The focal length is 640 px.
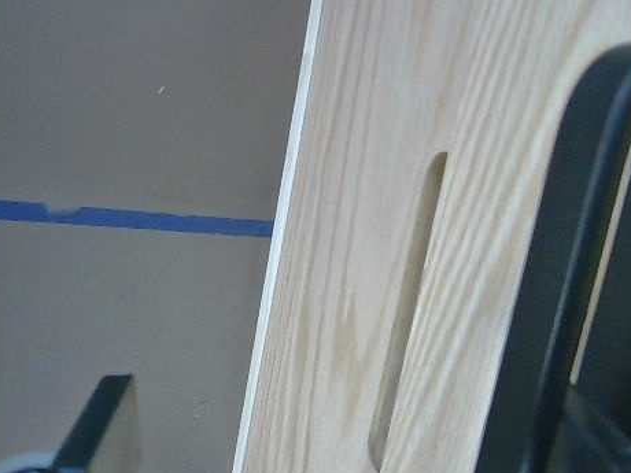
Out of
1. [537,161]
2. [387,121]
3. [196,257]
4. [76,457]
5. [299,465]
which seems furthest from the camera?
[196,257]

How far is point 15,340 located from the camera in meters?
0.33

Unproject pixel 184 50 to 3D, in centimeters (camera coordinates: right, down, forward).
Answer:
(-6.8, -9.7, 33.0)

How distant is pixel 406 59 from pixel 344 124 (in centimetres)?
5.5

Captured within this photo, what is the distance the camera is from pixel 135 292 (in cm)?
34.9

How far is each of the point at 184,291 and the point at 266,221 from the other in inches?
2.42

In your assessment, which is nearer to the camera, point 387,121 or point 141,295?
point 387,121

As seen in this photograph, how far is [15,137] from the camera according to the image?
0.31 m

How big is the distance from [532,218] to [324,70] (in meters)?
0.18

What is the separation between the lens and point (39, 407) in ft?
1.12

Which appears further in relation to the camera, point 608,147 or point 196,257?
point 196,257

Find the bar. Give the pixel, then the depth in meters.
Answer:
(579,280), 0.118 meters

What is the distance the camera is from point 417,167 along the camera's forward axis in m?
0.24

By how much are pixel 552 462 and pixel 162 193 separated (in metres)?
0.26

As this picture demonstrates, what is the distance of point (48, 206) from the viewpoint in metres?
0.32

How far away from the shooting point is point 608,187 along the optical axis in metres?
0.12

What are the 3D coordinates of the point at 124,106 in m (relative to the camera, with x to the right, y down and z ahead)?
(-0.098, -0.067, 0.325)

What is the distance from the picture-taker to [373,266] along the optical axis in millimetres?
261
